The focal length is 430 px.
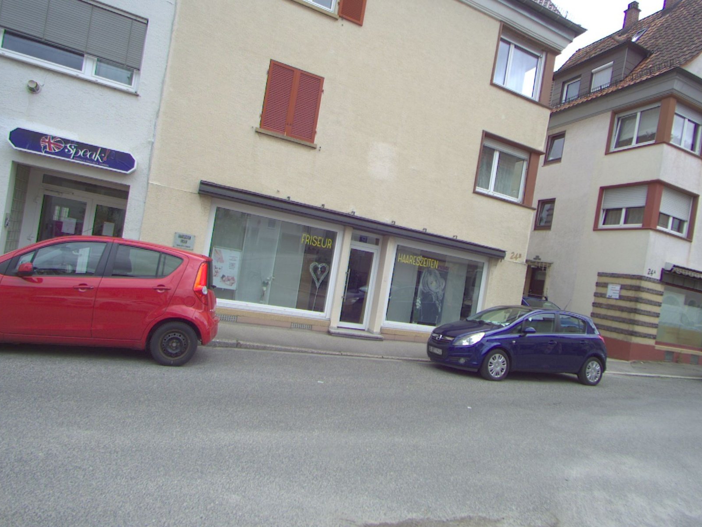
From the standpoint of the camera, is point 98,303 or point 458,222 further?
point 458,222

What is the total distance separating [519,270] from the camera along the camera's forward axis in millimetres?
12436

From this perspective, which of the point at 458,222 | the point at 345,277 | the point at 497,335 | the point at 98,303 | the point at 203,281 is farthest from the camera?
the point at 458,222

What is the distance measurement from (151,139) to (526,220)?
32.4ft

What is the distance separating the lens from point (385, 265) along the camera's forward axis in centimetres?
1095

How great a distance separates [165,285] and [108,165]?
4.07 metres

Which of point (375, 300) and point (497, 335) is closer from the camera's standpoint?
point (497, 335)

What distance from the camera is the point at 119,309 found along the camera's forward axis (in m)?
5.63

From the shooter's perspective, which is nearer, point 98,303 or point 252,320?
point 98,303

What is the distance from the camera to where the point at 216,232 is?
984cm

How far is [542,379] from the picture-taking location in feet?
29.2

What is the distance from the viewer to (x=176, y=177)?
919cm

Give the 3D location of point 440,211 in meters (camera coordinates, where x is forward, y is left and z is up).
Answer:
(11.48, -2.39, 1.34)

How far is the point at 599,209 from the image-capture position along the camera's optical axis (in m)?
16.4

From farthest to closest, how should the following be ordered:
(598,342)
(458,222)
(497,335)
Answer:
(458,222) → (598,342) → (497,335)

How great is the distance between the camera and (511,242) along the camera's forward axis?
12.3 m

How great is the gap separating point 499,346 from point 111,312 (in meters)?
6.24

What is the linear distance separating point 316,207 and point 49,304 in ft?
19.3

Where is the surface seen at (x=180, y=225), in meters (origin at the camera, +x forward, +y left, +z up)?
(9.23, 3.55, 0.76)

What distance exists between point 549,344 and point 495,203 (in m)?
4.92

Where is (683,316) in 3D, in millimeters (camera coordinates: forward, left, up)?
(15519, -12375, -1890)

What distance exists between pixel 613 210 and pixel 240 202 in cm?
1422

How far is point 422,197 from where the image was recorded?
11.2m
